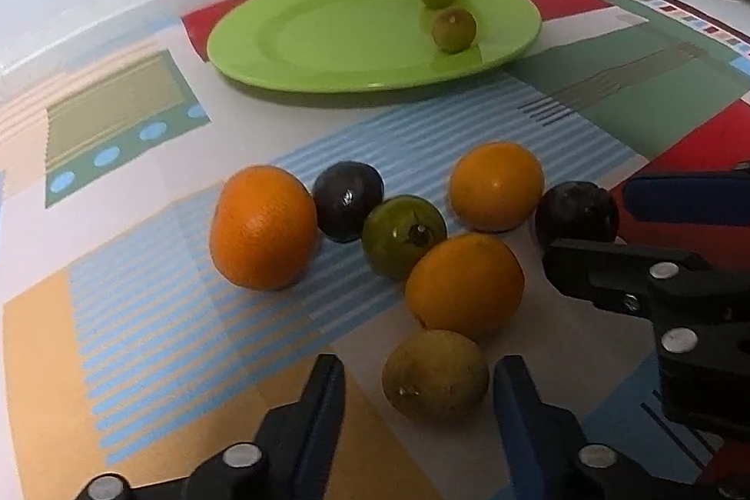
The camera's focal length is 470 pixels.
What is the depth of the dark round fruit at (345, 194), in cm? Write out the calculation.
Actual size ≈ 2.8 cm
Endpoints: (323, 233), (364, 164)
Size in the image = √((364 - 323)² + (233 - 164)²) = 80 px
Distance from the camera = focal length × actual size / size in the image = 470 × 2.8 / 80 = 16.4 cm
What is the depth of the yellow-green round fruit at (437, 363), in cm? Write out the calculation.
Actual size ≈ 2.4 cm
Endpoints: (426, 422), (444, 331)
Size in the image = √((444 - 426)² + (422 - 331)²) = 93 px
Distance from the camera = focal length × actual size / size in the image = 470 × 2.4 / 93 = 12.1 cm
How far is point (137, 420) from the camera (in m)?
0.125
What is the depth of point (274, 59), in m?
0.260
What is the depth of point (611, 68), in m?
0.268
